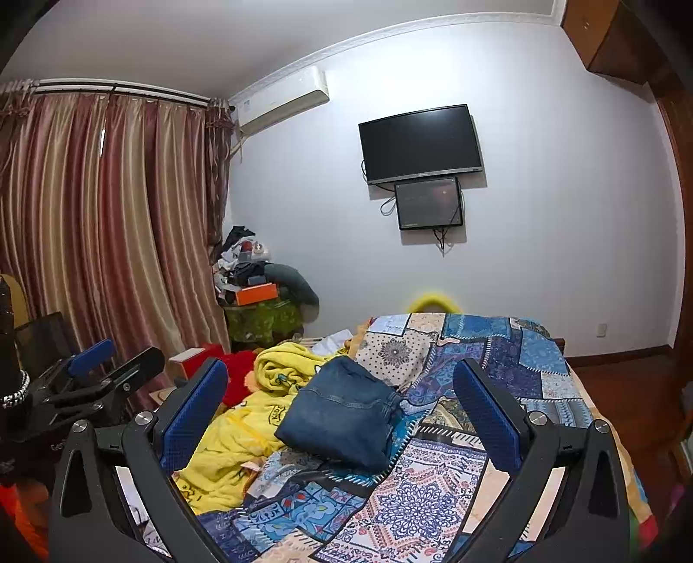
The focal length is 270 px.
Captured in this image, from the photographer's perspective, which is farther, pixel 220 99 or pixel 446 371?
pixel 220 99

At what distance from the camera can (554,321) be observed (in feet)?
4.215

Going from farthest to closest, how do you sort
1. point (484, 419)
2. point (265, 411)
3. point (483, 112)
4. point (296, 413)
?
point (483, 112), point (265, 411), point (296, 413), point (484, 419)

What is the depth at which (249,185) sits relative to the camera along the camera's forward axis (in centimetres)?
213.2

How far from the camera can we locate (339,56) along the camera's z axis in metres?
1.490

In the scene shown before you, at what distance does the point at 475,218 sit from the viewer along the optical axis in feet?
4.628

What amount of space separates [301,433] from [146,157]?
2025mm

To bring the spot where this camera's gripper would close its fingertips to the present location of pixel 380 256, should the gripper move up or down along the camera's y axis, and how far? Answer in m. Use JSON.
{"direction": "up", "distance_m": 0.235}

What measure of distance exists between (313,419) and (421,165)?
4.789 ft

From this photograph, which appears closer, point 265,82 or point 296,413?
point 296,413

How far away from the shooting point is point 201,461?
45.9cm

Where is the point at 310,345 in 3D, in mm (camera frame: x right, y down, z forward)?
(-139, 294, 1312)

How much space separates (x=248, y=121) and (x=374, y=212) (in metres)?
1.332

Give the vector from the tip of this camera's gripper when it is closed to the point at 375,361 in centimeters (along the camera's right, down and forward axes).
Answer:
(11.5, 19.8, 68.1)

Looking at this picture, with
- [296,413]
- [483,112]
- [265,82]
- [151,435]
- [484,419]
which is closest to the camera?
[151,435]

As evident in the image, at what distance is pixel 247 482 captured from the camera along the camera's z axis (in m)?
0.445

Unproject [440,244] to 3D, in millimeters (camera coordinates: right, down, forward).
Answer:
(628, -256, 1549)

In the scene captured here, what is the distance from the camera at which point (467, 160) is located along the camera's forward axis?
1293 mm

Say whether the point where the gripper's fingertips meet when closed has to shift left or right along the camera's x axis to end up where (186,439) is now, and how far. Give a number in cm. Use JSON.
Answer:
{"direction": "left", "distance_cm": 5.8}

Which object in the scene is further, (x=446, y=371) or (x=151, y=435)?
(x=446, y=371)

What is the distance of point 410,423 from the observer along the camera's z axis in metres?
0.506

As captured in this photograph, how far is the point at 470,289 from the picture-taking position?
4.996 feet

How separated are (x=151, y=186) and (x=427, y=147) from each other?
1.874 m

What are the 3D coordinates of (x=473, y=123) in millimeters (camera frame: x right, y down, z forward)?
(822, -990, 1253)

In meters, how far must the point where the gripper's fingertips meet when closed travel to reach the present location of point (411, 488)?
0.392

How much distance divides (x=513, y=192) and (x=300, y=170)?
148.1cm

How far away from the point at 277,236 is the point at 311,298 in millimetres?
576
